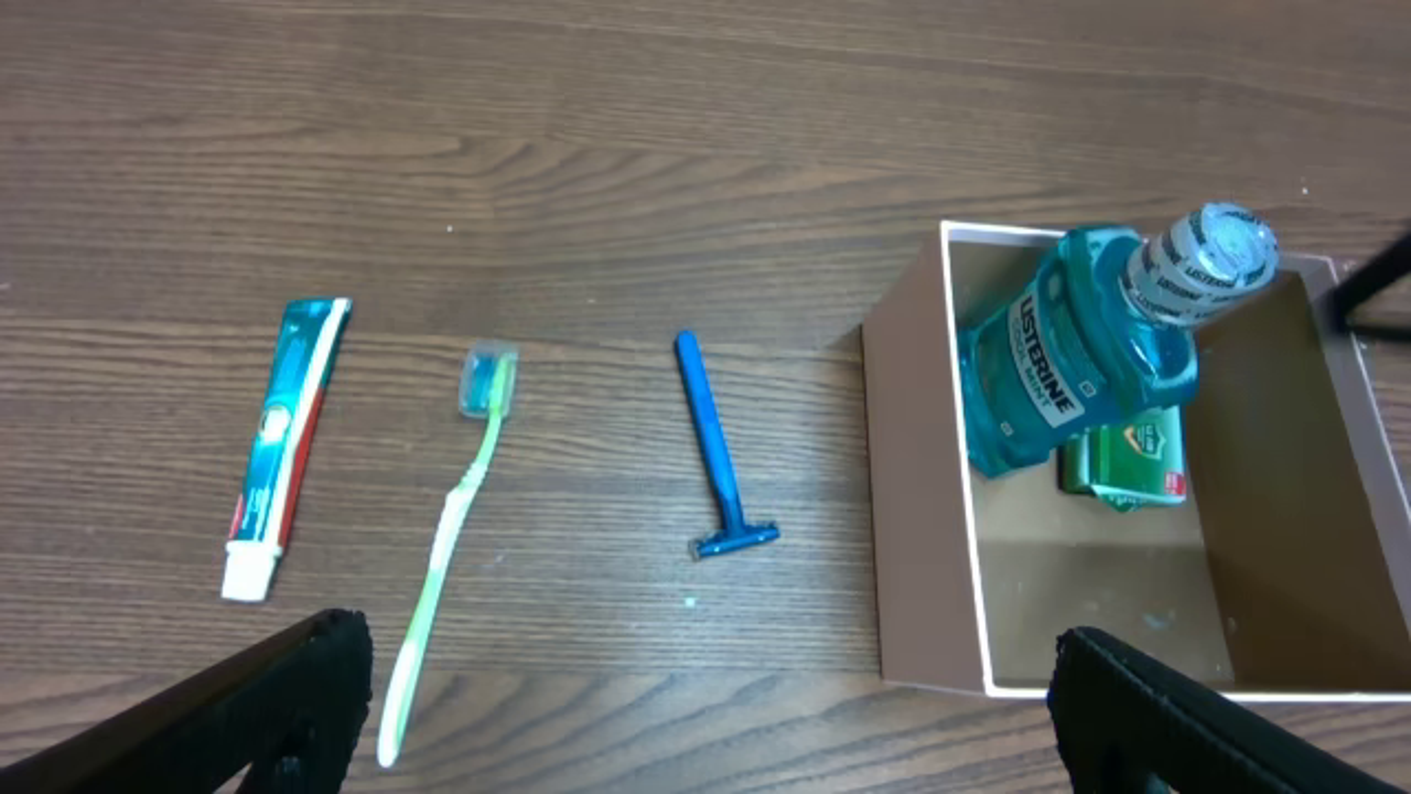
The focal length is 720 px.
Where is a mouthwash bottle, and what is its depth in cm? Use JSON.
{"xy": [1081, 356], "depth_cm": 25.6}
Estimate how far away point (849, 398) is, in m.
0.377
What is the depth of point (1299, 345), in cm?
32.1
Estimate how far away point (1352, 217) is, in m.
0.463
